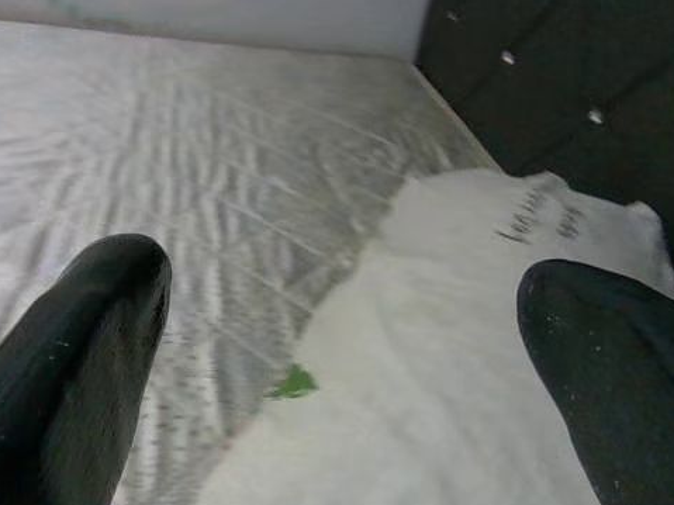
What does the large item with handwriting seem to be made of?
Soft fabric or cloth
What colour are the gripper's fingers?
The gripper's fingers are black.
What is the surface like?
It is a greyish-white, wrinkled surface with pale lines across it.
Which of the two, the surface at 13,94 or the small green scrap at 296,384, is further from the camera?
the surface at 13,94
